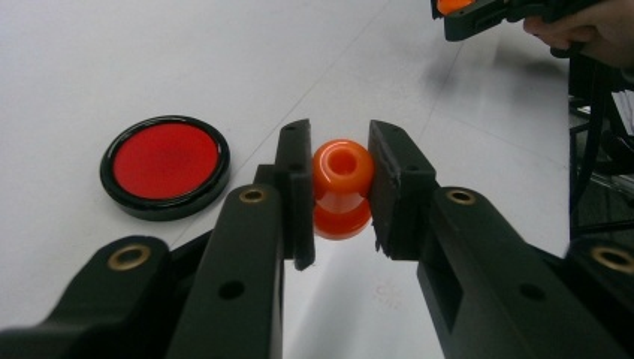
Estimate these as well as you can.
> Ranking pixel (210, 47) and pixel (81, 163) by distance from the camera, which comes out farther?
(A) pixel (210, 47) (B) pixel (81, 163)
A
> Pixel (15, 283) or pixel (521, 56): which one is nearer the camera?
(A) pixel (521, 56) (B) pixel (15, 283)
B
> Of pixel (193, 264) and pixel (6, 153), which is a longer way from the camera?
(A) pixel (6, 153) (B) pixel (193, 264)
A
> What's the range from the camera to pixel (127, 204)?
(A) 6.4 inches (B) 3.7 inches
A
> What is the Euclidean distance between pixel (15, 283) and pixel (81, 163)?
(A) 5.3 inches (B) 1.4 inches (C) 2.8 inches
C
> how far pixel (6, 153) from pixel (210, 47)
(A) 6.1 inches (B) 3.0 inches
A
